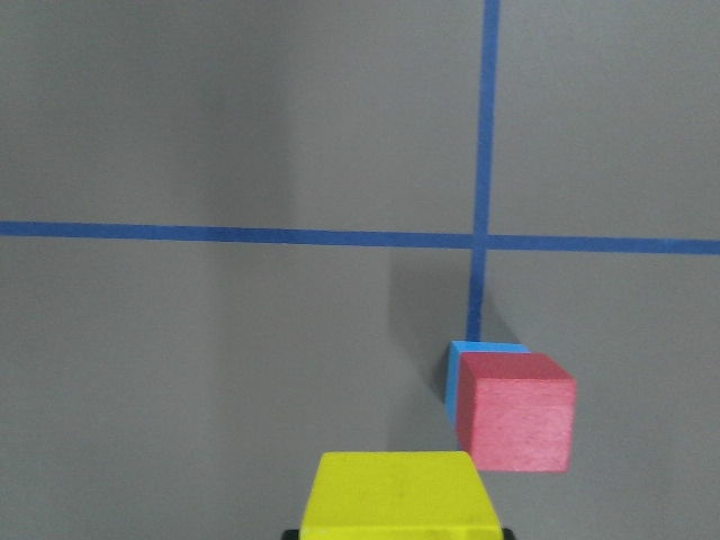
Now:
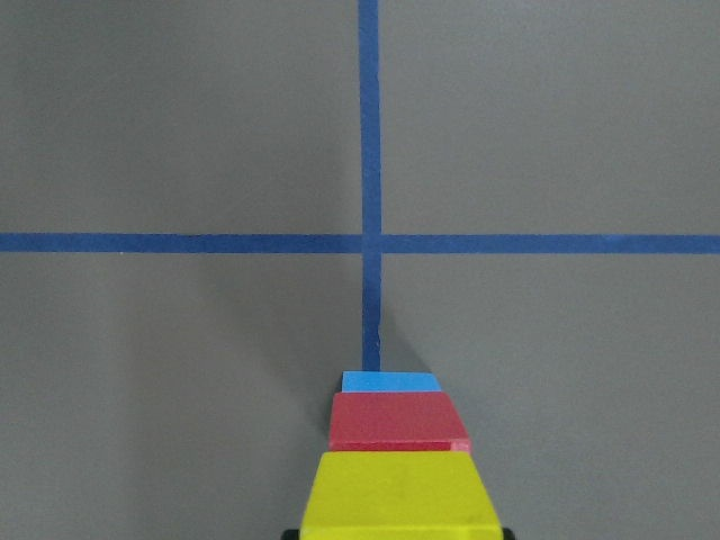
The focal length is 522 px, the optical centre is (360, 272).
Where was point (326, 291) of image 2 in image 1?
[441, 277]
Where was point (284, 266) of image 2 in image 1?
[409, 256]
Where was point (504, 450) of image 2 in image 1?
[575, 408]
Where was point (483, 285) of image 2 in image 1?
[565, 276]
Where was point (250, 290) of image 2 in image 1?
[381, 275]
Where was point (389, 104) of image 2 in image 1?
[499, 131]
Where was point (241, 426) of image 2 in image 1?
[367, 383]
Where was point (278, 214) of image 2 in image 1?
[407, 215]
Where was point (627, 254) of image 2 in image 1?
[679, 255]
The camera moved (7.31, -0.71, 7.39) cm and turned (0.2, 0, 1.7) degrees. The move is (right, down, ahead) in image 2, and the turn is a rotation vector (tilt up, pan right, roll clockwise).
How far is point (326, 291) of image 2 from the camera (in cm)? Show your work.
Match in image 1: (441, 277)
Lens distortion: small
With the camera's turn undone = (441, 277) rotated by (-0.2, 0, -1.7) degrees = (441, 276)
Shift in x = 441 - 326 = 115 px
Pixels from centre = 441 - 360 = 81 px
Depth = (focal length × move right - pixels from centre × move ahead) / shift = (522 × 7.31 - 81 × 7.39) / 115 = (3815.82 - 598.59) / 115 = 3217.23 / 115 = 28.0 cm
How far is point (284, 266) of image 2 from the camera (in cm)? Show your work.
Match in image 1: (409, 256)
Lens distortion: small
With the camera's turn undone = (409, 256) rotated by (-0.2, 0, -1.7) degrees = (409, 256)
Shift in x = 409 - 284 = 125 px
Pixels from centre = 409 - 360 = 49 px
Depth = (focal length × move right - pixels from centre × move ahead) / shift = (522 × 7.31 - 49 × 7.39) / 125 = (3815.82 - 362.11) / 125 = 3453.71 / 125 = 27.6 cm
